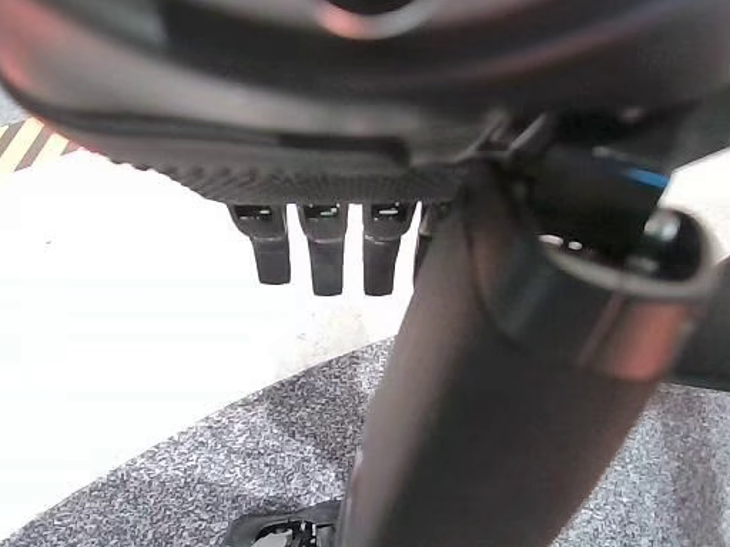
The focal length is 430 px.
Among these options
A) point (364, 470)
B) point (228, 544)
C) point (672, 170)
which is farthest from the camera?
point (228, 544)

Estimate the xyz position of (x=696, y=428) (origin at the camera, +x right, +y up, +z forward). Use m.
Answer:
(0.416, -0.195, 0.526)

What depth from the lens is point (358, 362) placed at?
1.596ft

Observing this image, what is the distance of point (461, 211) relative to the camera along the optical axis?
2.60 inches

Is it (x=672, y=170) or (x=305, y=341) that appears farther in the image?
(x=305, y=341)

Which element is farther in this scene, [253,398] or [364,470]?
[253,398]

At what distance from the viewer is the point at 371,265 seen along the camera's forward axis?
0.174 metres

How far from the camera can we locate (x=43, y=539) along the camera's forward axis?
398mm

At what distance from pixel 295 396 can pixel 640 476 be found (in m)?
0.421

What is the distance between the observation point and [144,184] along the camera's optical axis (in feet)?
1.825

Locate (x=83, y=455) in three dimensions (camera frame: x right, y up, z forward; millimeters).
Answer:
(-295, -190, 428)

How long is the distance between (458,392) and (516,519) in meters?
0.027

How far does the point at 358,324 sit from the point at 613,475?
35.2cm

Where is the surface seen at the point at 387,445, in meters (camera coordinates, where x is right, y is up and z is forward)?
(0.004, -0.033, 0.079)

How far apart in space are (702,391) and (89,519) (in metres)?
0.734

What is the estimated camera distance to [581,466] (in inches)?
2.49

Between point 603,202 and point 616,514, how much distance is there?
0.573 m

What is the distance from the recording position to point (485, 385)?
0.061 meters

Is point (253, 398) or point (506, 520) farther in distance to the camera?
point (253, 398)

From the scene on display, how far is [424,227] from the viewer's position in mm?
136

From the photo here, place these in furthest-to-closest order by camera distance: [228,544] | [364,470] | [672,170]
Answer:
[228,544] → [364,470] → [672,170]

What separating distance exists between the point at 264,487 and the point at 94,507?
0.171 m

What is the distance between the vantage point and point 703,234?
0.062 m
